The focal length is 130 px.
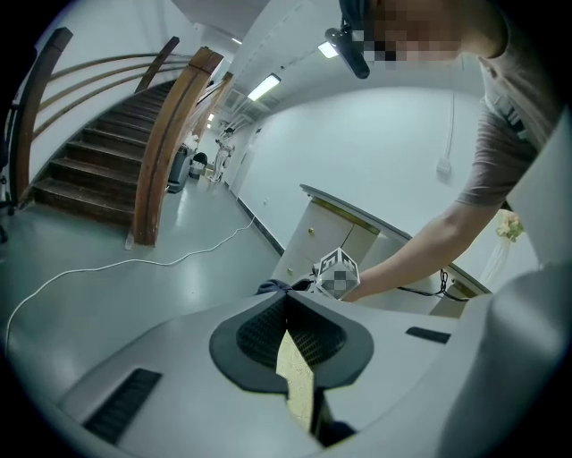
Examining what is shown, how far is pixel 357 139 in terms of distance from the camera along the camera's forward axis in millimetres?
1044

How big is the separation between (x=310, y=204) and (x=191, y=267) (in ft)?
2.787

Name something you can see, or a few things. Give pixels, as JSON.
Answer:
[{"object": "seat", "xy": [296, 381]}]

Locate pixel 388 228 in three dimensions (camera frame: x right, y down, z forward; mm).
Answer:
(315, 1, 370)

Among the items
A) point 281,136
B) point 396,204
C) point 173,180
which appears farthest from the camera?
point 281,136

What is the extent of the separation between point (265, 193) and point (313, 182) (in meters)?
0.905

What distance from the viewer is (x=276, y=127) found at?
2.296 m

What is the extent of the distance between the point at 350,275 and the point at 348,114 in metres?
1.711

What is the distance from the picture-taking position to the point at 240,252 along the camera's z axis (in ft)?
3.979

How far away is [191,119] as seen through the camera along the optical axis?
35.95 inches

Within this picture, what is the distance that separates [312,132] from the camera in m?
1.518

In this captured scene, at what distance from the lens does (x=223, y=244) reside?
46.96 inches

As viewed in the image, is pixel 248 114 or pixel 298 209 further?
pixel 248 114

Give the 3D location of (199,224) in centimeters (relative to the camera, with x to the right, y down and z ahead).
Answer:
(-93.5, -4.3, 128.8)

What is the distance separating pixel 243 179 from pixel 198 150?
381.6 cm

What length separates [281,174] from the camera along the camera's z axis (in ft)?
6.012

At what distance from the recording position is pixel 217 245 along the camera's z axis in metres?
1.121

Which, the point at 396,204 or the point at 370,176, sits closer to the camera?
the point at 396,204
